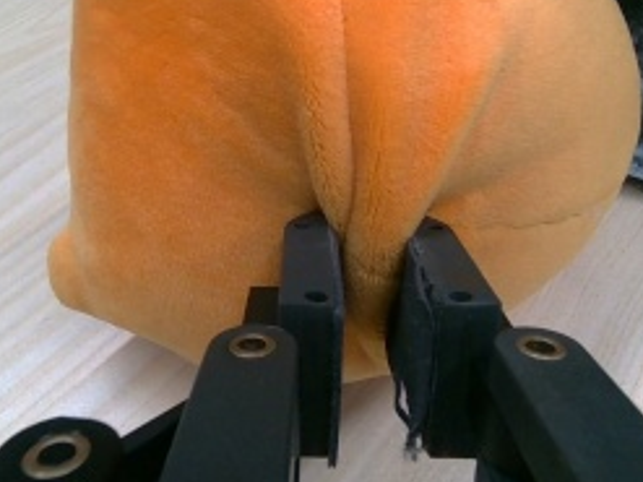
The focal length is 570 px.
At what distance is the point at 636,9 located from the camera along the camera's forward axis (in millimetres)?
177

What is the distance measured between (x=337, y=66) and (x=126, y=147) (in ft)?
0.132

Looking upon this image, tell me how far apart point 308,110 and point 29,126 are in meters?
0.174

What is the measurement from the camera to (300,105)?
0.306 feet

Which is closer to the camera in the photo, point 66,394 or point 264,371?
point 264,371

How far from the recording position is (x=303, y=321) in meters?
0.075

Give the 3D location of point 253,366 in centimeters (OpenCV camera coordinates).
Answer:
(-0.8, 1.5, 6.7)

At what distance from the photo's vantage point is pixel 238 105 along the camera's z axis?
0.360 ft

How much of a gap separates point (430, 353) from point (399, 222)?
0.97 inches

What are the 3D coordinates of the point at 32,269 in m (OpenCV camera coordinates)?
(-0.093, 0.009, 0.179)

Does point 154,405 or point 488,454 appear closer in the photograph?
point 488,454

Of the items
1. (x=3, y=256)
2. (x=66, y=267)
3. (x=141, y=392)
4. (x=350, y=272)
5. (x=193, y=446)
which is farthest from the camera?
(x=3, y=256)

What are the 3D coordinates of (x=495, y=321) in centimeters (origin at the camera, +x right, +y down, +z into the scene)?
(2.3, 1.1, 7.6)

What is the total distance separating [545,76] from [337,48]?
0.141 ft

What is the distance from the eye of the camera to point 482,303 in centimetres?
7.5

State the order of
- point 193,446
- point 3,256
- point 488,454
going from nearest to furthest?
point 193,446, point 488,454, point 3,256

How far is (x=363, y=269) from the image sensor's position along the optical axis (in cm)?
9.8

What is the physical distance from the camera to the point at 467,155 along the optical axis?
9.6 cm

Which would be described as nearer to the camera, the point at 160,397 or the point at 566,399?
the point at 566,399

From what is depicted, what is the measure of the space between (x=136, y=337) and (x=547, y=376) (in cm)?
12.9

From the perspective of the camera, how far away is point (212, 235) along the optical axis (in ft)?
0.338

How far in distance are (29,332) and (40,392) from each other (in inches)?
0.81

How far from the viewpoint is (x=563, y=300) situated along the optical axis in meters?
0.175
